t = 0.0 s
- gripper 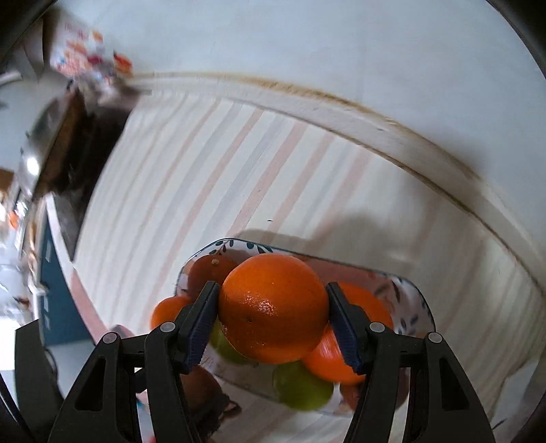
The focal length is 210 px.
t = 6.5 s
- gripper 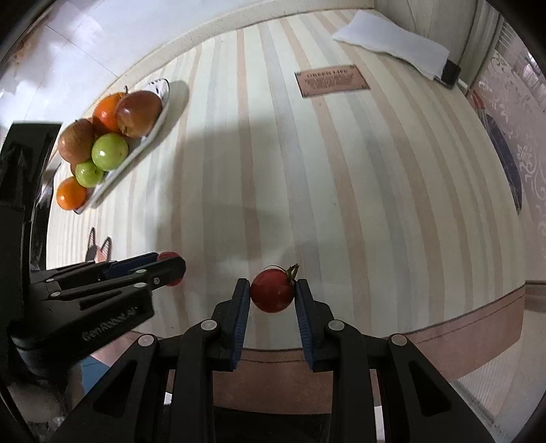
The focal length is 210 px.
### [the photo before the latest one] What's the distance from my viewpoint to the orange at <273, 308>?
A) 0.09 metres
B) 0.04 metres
A

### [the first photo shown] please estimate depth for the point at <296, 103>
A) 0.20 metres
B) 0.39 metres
A

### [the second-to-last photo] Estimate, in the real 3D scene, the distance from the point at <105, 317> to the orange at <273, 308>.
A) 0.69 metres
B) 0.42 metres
B

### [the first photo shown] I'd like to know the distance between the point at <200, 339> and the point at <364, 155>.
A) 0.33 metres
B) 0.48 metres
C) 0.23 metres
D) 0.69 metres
C

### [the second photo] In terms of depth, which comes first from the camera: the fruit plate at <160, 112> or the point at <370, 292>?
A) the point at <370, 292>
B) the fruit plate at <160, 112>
A

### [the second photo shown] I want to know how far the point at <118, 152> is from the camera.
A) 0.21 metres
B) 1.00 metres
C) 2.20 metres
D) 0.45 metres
A

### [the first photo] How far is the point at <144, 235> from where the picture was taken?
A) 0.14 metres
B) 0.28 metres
B

